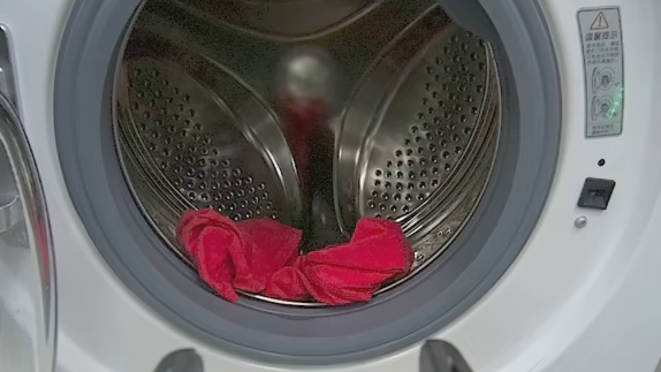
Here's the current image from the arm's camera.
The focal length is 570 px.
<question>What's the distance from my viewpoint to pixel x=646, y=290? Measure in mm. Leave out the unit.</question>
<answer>386</answer>
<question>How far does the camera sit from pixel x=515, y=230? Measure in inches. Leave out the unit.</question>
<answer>15.0</answer>
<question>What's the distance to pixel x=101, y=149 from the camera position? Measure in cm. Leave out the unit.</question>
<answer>33.8</answer>
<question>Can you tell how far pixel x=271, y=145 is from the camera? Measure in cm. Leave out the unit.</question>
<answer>63.1</answer>
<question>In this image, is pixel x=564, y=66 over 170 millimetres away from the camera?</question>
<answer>Yes</answer>
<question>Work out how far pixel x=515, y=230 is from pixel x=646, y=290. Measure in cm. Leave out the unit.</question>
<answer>10.5</answer>
